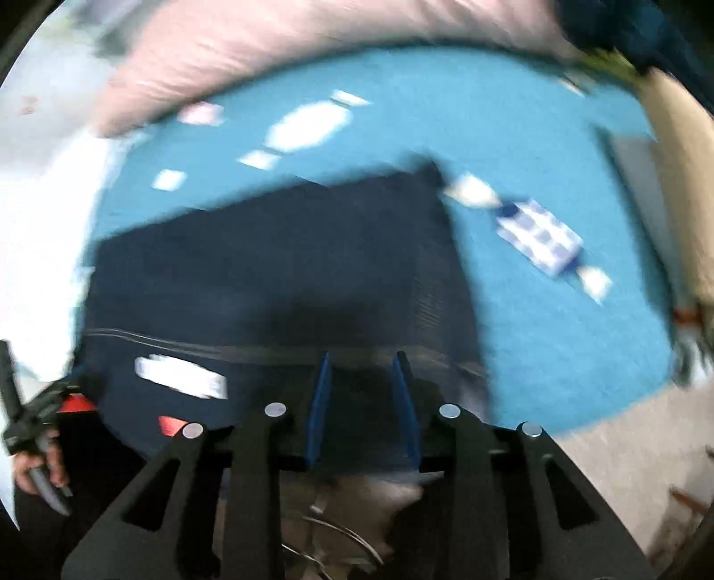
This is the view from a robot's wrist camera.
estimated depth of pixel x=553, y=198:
24 cm
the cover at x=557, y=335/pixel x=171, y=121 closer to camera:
The cover at x=557, y=335
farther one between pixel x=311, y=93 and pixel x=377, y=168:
Pixel x=311, y=93
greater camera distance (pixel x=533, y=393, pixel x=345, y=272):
Pixel x=345, y=272
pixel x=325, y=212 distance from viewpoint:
28 cm
